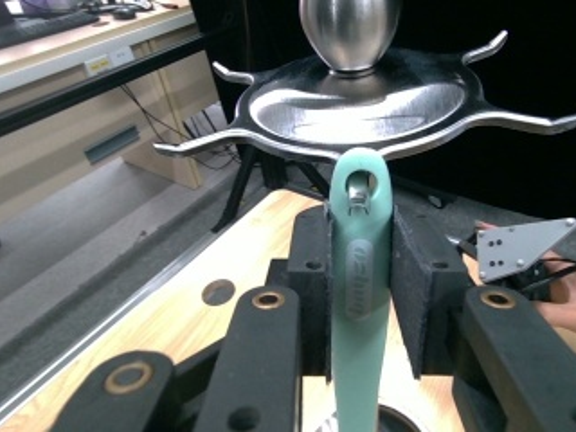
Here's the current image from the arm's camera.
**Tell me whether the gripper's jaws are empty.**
No, the jaws are holding a teal handle.

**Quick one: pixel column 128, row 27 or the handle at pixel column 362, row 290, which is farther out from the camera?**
Pixel column 128, row 27 lies farther out.

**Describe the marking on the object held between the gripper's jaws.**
It has an elongated oval patch with lettering in it.

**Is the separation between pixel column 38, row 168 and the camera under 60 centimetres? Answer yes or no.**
no

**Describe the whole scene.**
A black gripper holds a teal handle upright above a light wood tabletop, with a shiny metal tray and a rounded metal vessel just beyond it. A desk with a keyboard stands at the upper left, and a hand is near a grey metal device on the right.

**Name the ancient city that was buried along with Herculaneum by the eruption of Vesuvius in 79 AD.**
Pompeii

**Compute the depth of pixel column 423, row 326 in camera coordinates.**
7.7 centimetres, roughly.

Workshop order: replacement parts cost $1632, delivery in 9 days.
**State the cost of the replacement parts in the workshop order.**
$1632

